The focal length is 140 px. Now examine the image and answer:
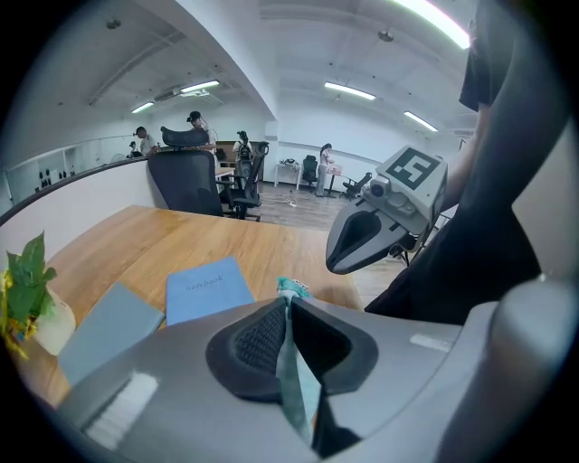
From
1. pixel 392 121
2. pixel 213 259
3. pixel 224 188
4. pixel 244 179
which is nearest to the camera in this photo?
pixel 213 259

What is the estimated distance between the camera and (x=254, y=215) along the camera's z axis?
7.334ft

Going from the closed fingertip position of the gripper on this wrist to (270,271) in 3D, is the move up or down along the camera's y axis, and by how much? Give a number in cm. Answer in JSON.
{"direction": "down", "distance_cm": 3.5}

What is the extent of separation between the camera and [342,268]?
6.20 inches

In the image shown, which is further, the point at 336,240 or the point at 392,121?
the point at 392,121

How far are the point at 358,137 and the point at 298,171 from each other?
84.94 inches

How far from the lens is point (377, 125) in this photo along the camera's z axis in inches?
121.84

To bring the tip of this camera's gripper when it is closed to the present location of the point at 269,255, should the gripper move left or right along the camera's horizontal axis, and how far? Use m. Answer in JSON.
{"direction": "left", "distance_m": 0.056}

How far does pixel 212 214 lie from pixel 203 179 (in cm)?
28.4

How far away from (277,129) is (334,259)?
4.499 meters

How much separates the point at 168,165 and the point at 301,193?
11.739 feet

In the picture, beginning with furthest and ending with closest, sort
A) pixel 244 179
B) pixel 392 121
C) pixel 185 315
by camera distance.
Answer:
pixel 392 121 > pixel 244 179 > pixel 185 315

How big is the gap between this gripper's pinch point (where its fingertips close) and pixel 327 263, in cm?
7.4

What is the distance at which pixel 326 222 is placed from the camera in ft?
8.042

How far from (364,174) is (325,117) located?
2.192m

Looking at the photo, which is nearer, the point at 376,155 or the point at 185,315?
the point at 185,315

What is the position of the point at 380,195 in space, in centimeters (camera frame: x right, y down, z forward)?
(12.5, -4.9, 16.1)

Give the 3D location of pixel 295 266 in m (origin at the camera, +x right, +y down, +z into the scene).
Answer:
(0.017, 0.082, 0.316)

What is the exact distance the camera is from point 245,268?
0.951 ft

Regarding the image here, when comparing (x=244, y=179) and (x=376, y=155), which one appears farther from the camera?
(x=376, y=155)

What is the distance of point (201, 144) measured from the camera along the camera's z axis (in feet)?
2.486

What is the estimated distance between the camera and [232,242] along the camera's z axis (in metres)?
0.359

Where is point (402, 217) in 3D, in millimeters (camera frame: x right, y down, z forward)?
(143, -18, 141)

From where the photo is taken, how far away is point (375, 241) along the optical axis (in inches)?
5.90

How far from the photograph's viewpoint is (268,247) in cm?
36.6

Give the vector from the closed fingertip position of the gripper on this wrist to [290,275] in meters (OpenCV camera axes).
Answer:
(-0.002, 0.043, 0.181)

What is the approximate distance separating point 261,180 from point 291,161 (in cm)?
116.6
